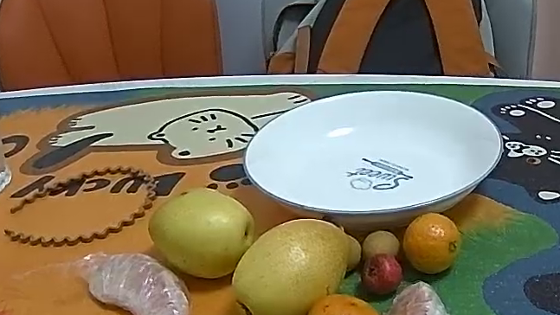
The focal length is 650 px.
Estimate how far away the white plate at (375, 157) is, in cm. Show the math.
True span ≈ 20.1 cm
Edges: (244, 158), (498, 158)
Span in pixels = 498 - 244 = 254 px
Distance = focal length * true span / span in pixels = 650 * 20.1 / 254 = 51.4 cm
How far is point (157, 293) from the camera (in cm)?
41.4
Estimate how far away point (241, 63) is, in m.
1.399
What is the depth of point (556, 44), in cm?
166.9
